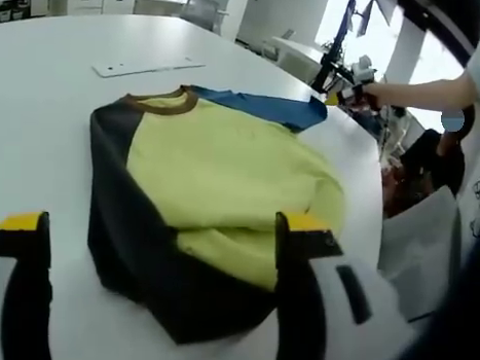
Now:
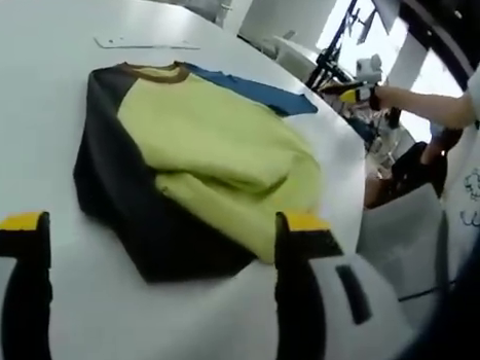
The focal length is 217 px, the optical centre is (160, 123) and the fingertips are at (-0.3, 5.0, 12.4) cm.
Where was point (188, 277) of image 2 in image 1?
[217, 336]
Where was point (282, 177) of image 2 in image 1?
[304, 209]
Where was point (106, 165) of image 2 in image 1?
[120, 228]
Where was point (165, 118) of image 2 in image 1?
[179, 160]
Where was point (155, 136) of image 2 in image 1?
[171, 185]
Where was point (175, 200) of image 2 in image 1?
[200, 259]
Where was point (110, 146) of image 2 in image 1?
[123, 206]
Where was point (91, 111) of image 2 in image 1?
[98, 164]
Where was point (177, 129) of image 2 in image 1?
[193, 171]
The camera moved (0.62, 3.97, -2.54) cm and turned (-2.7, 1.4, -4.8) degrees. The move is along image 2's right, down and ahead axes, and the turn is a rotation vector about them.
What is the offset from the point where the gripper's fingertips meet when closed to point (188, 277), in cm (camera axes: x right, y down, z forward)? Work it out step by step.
Match in image 1: (217, 336)
Lens distortion: too large to triangulate
Estimated depth ≈ 14.3 cm
Right of the camera ≈ 2.3 cm
Down from the camera ≈ 12.6 cm
From the fingertips = (right, down, depth) - fingertips = (2.3, 12.6, 14.3) - (-0.3, 5.0, 12.4) = (2.6, 7.6, 1.9) cm
Between the fingers? no
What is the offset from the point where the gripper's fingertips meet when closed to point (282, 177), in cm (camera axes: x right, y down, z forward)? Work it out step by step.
Match in image 1: (304, 209)
Lens distortion: too large to triangulate
Estimated depth ≈ 24.3 cm
Right of the camera ≈ 15.7 cm
Down from the camera ≈ 7.0 cm
From the fingertips = (right, down, depth) - fingertips = (15.7, 7.0, 24.3) - (-0.3, 5.0, 12.4) = (16.0, 2.0, 11.9) cm
Between the fingers? no
